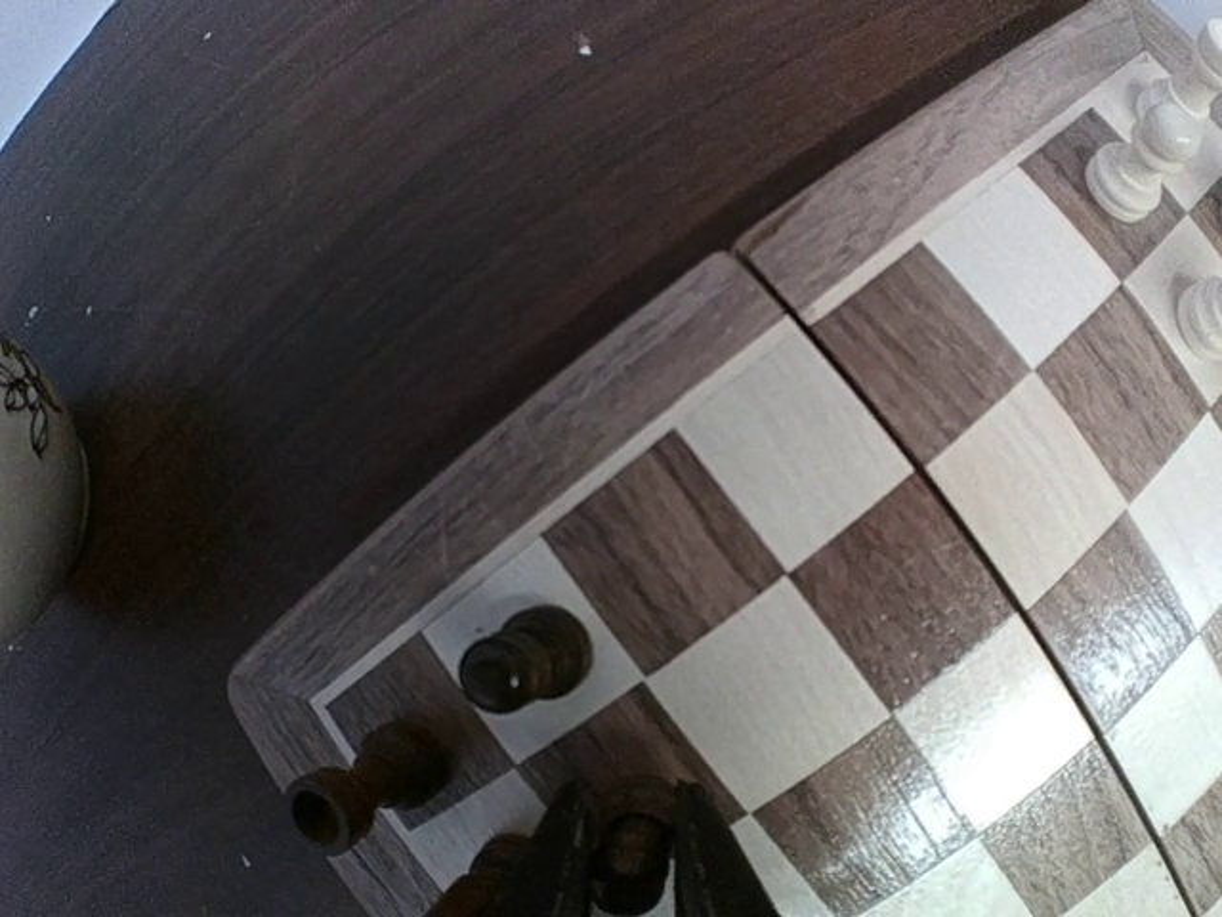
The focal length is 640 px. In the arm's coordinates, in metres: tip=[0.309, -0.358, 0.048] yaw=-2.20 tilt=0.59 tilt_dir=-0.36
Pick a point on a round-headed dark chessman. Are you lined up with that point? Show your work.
Round-headed dark chessman: at (541, 654)
Going straight down, the gripper lands at: (635, 810)
Gap right in the picture ≈ -0.012 m
Gap up in the picture ≈ 0.027 m
Picture right, in the arm's axes = (cos(yaw), sin(yaw)) = (cos(-2.20), sin(-2.20)) = (-0.589, -0.808)
Picture up, in the arm's axes = (-sin(yaw), cos(yaw)) = (0.808, -0.589)
Move = gap right * picture right + gap up * picture up = -0.012 * (-0.589, -0.808) + 0.027 * (0.808, -0.589) = (0.029, -0.006) m
Target = tip + move = (0.309, -0.358) + (0.029, -0.006) = (0.338, -0.364) m
Distance to move = sqrt(0.029^2 + (-0.006)^2) = 0.030 m
Lined up (within 0.02 m)? 0.030 >= 0.02, so no
